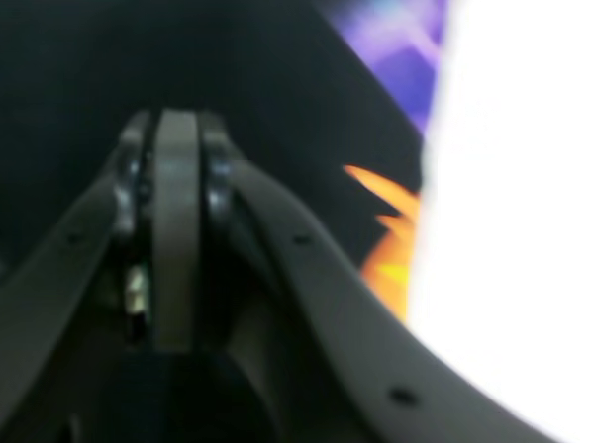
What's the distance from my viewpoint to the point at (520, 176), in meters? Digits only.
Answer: 0.206
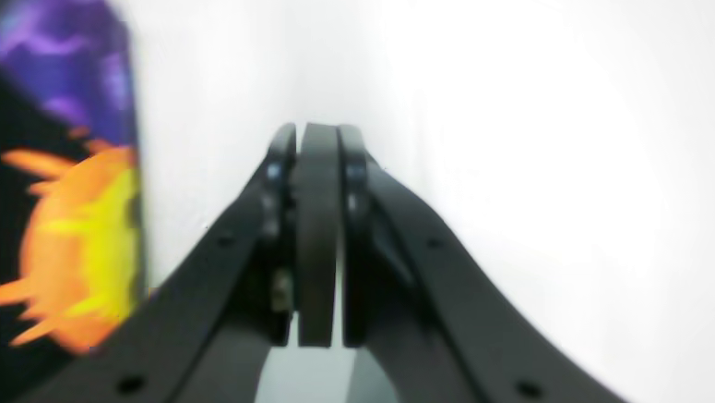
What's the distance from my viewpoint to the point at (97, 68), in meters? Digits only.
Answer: 0.215
